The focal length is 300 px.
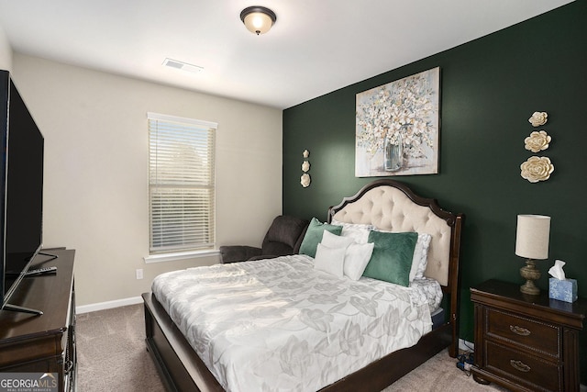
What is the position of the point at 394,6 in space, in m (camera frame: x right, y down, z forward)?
(0.74, -1.38, 2.16)

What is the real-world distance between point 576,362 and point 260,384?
191cm

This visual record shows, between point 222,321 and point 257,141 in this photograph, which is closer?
point 222,321

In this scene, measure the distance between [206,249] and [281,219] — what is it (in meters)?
1.15

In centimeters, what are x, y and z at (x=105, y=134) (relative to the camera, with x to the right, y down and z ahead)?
(-217, -71, 343)

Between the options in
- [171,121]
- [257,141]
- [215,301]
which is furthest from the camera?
[257,141]

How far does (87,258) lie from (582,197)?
458 centimetres

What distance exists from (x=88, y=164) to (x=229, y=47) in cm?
208

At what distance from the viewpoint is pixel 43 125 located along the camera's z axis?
3.08 meters

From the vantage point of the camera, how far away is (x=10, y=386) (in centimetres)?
102

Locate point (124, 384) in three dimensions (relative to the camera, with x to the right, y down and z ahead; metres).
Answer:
(-1.22, 1.36, 2.14)

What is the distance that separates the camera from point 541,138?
2225mm

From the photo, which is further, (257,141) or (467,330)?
(257,141)

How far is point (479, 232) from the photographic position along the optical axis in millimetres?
2607

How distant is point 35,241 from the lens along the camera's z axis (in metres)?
1.80

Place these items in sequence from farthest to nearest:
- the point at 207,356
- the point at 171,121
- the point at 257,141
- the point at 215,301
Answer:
the point at 257,141
the point at 171,121
the point at 215,301
the point at 207,356

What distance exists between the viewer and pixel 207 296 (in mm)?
2111

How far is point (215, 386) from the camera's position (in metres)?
1.46

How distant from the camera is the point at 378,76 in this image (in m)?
3.42

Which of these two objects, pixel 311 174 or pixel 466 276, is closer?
pixel 466 276

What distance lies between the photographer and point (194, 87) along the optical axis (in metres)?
3.86

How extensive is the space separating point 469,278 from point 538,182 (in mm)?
982

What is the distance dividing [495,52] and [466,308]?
2.23m
